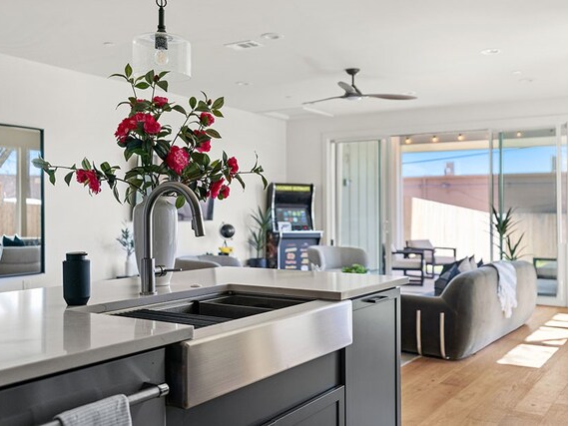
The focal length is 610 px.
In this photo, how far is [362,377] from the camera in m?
2.28

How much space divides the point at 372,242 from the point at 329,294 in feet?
23.0

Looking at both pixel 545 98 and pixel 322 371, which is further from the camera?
pixel 545 98

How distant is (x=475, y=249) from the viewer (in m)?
11.7

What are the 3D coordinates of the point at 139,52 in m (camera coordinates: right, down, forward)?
(-0.77, -0.86, 3.26)

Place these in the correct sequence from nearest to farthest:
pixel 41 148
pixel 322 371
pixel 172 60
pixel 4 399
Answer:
pixel 4 399 < pixel 322 371 < pixel 172 60 < pixel 41 148

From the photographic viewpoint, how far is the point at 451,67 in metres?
6.04

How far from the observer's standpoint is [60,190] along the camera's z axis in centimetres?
603

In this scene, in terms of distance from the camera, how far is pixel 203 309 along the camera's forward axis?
7.44 ft

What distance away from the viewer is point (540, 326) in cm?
619

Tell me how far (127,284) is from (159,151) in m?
0.57

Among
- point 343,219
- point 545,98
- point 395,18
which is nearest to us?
point 395,18

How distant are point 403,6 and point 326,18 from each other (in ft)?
1.91

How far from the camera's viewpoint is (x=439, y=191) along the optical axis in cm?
1202

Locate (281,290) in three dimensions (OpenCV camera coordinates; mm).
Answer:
(-11, 288, 2248)

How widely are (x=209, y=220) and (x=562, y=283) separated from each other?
4.55 meters

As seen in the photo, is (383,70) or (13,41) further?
(383,70)

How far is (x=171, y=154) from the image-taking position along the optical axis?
212cm

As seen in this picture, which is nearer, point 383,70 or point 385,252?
point 383,70

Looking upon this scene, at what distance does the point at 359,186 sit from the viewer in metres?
9.16

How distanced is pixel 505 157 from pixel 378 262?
2345 mm

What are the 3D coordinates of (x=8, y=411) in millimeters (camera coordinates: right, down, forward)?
(-494, 356, 1100)

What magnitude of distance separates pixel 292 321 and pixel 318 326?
0.16m
